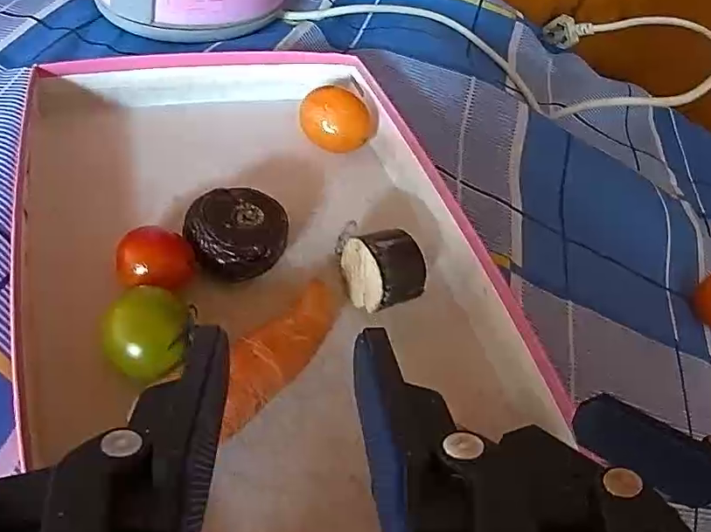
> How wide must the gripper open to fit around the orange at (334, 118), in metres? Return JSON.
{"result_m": 0.038}
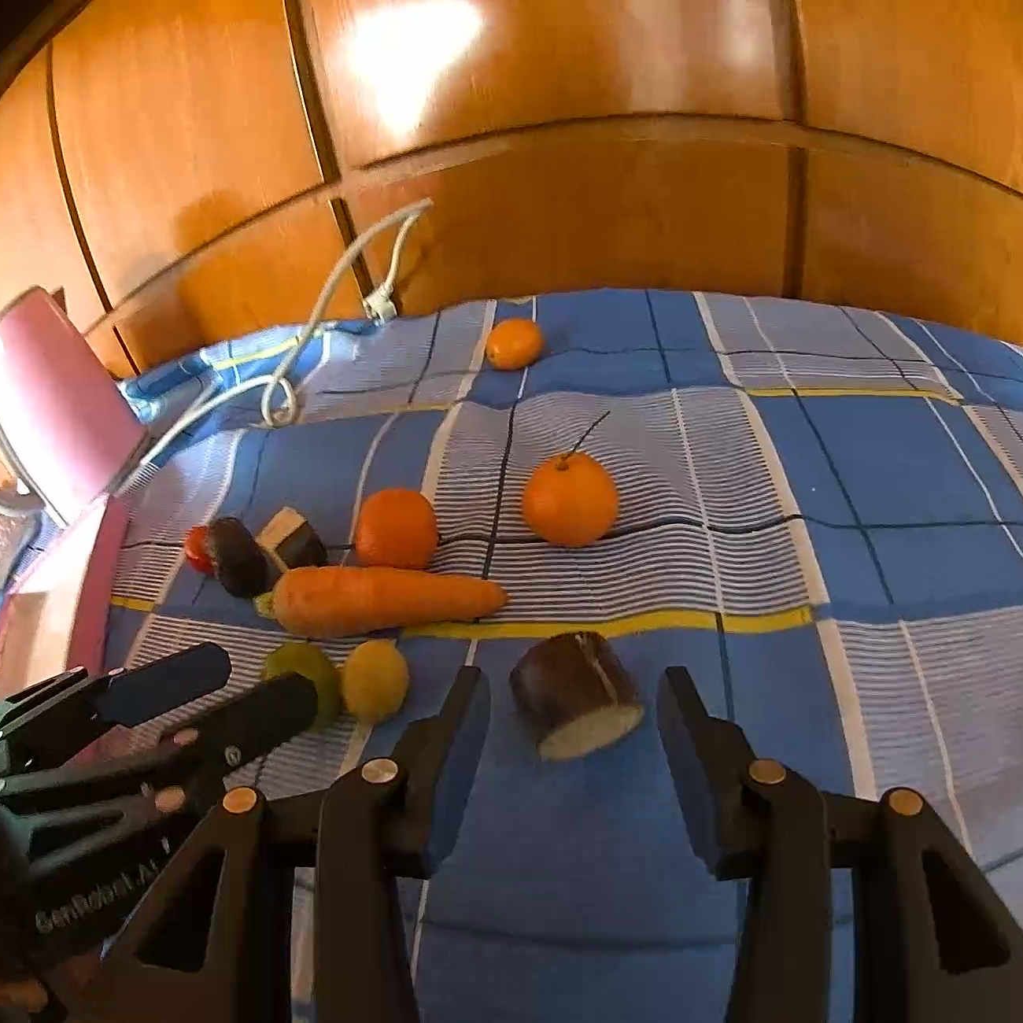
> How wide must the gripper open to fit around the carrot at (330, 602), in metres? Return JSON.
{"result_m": 0.023}
